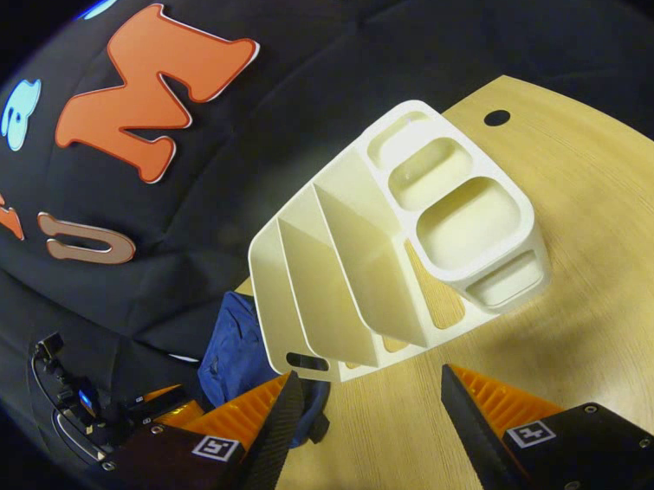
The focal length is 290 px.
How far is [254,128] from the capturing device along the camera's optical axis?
1.502ft

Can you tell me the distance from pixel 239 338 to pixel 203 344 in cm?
51.3

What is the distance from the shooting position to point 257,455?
0.215 feet

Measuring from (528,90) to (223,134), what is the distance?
59.7 centimetres

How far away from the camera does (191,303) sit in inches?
34.64

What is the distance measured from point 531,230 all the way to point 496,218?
0.112ft

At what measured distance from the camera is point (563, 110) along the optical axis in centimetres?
28.0

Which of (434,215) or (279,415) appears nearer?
(279,415)

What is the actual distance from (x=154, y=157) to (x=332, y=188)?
1.188ft

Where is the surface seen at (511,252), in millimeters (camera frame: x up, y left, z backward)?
(-4, -125, -159)

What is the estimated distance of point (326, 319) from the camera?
348 millimetres

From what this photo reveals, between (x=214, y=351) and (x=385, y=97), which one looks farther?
(x=214, y=351)

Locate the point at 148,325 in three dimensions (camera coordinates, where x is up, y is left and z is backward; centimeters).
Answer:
(-33.2, 68.8, -85.3)

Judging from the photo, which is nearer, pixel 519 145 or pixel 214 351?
pixel 519 145

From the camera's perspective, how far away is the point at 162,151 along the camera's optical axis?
42.9 centimetres

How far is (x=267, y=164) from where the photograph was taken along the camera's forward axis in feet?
1.75

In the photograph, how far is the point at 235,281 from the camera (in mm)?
853
